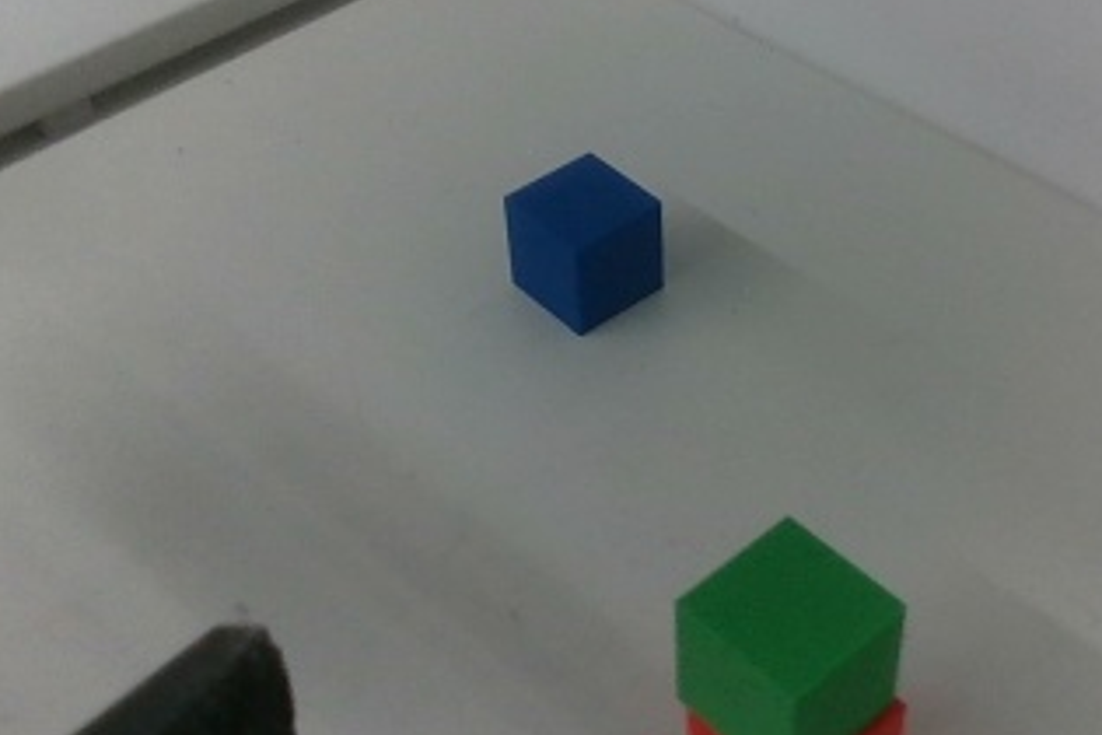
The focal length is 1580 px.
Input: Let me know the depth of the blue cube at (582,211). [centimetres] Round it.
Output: 67 cm
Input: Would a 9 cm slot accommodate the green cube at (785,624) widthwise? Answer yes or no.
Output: Yes
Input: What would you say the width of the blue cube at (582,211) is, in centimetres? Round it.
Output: 7 cm
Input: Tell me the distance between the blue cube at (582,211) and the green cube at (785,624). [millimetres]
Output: 264 mm
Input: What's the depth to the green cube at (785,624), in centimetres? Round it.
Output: 46 cm
